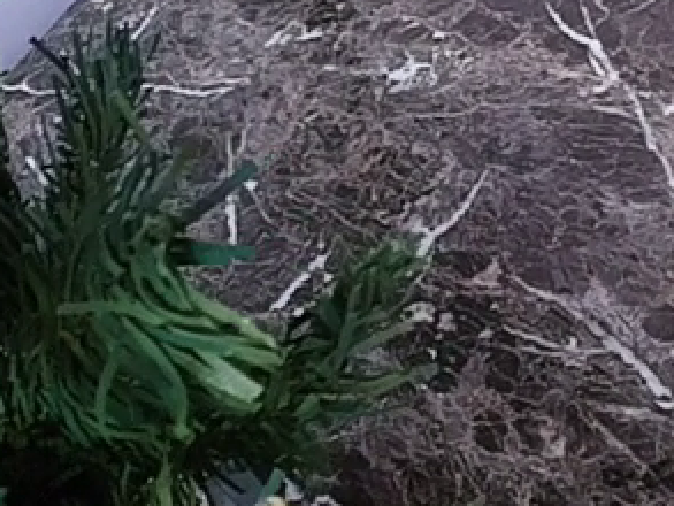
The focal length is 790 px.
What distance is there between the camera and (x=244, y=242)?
43.5cm

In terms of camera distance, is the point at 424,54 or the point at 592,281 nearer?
the point at 592,281

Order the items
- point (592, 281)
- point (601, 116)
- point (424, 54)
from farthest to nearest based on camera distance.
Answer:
point (424, 54), point (601, 116), point (592, 281)

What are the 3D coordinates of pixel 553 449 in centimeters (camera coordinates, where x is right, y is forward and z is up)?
(8.7, 30.6, -8.0)

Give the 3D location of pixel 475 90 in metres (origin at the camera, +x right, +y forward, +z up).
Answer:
(0.077, 0.427, 0.089)

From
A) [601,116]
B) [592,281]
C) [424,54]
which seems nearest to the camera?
[592,281]

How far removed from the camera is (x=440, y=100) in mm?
434

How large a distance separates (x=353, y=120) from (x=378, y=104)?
0.017 meters

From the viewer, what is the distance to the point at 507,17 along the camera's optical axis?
447 millimetres

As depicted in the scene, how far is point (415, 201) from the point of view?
402mm

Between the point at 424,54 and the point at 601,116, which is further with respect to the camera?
the point at 424,54

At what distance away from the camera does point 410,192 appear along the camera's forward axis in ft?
1.334

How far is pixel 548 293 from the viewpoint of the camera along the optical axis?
0.344 metres

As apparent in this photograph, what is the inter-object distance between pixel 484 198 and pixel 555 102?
6.8cm

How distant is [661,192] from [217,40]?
34.2cm

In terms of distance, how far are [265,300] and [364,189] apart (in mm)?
79

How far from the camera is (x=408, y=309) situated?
0.370m

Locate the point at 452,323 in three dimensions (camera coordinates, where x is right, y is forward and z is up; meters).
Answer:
(0.052, 0.356, -0.032)

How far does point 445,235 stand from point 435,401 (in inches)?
3.41

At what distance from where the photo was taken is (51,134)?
566 mm

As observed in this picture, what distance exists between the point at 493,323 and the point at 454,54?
17.9cm

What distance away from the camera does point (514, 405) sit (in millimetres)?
323
